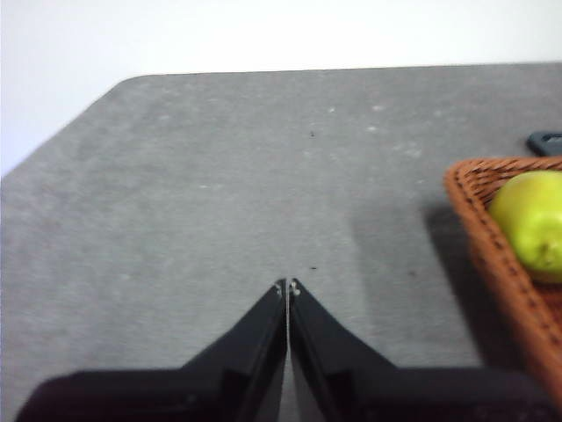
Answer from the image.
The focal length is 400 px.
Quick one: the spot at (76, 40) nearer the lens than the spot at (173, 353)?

no

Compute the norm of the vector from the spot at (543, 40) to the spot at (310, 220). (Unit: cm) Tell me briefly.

Close to 64.1 centimeters.

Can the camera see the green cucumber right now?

no

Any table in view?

yes

